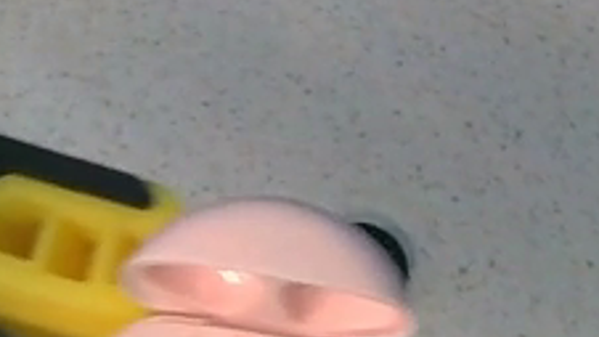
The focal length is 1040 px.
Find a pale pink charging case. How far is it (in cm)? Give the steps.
Position in the image: (239, 274)
Opposite edges: (143, 305), (408, 312)
Span in pixels = √((408 − 143)² + (312 − 305)²) = 265 px
True span ≈ 4.4 cm
Distance from the camera = focal length × true span / span in pixels = 1040 × 4.4 / 265 = 17.3 cm
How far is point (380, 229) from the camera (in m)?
0.513
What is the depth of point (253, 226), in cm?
16.2
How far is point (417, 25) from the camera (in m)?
0.604
